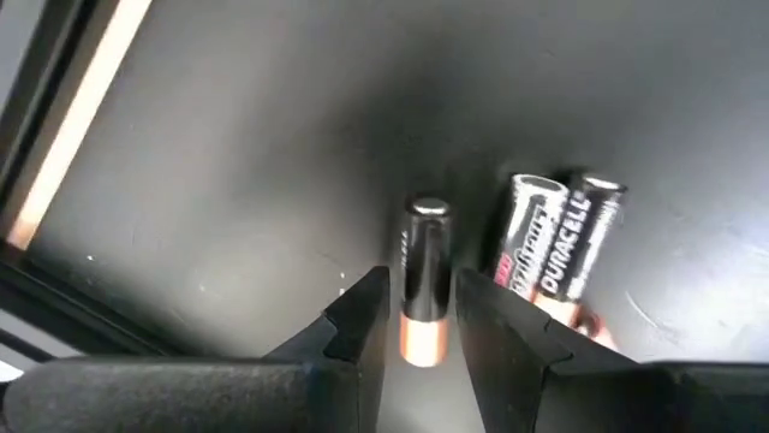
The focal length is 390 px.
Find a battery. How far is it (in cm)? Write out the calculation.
Location: (423, 279)
Endpoints: (403, 282), (450, 283)
Size in pixels = √((450 − 403)² + (283 − 282)²) = 47 px
Real size ≈ 1.3 cm
Depth = focal length × real size ÷ size in pixels = 390 × 1.3 ÷ 47 = 10.8 cm
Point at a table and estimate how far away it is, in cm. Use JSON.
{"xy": [240, 156], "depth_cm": 10.4}
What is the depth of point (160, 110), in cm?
10.0
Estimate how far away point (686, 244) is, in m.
0.112
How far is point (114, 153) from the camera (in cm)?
10.4
